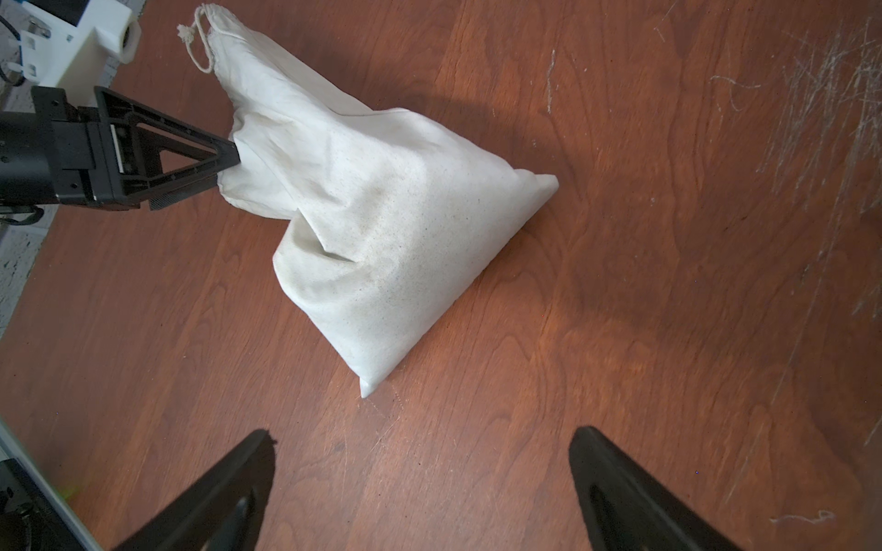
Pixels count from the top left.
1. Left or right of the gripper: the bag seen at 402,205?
Left
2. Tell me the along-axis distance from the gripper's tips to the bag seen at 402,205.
Around 0.109 m
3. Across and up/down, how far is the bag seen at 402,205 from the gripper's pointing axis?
0.014 m left / 0.040 m up
